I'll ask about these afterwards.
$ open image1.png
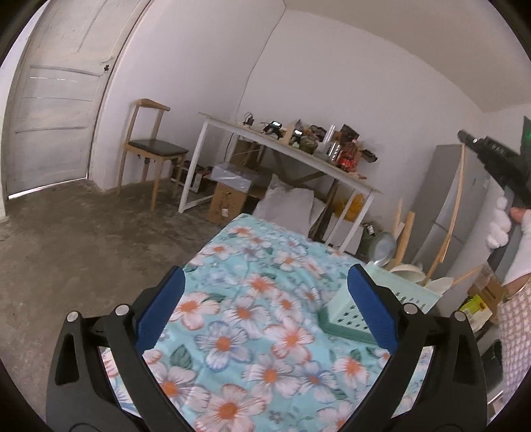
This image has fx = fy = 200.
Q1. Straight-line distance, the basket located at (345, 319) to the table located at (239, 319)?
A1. Looks like 16.7 centimetres.

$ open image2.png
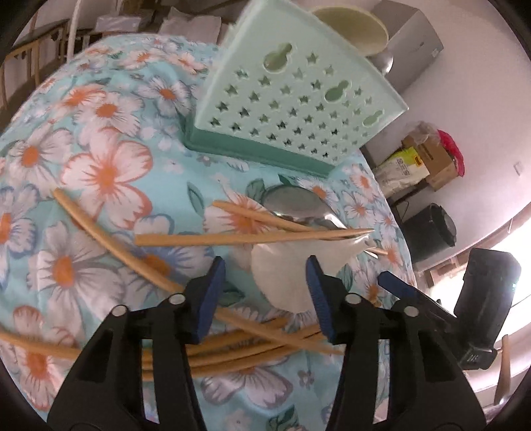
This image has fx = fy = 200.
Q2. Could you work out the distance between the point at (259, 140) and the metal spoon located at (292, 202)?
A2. Approximately 6.4 centimetres.

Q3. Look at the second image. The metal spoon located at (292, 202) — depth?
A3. Roughly 18.7 centimetres.

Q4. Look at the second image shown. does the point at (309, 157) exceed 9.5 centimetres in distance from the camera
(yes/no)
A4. Yes.

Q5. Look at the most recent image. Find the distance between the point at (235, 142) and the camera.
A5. I'd say 17.4 centimetres.

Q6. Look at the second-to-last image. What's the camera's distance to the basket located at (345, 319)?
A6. Maybe 27.3 centimetres.

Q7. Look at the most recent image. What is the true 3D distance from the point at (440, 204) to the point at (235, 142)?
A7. Estimated: 185.6 centimetres.

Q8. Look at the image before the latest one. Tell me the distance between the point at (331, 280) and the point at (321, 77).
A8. Somewhere around 243.3 centimetres.

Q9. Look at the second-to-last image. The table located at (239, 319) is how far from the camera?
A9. 23.4 centimetres from the camera.

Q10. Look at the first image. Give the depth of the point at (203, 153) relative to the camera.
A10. Its depth is about 220.0 centimetres.

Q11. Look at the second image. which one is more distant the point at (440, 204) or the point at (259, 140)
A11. The point at (440, 204) is farther.

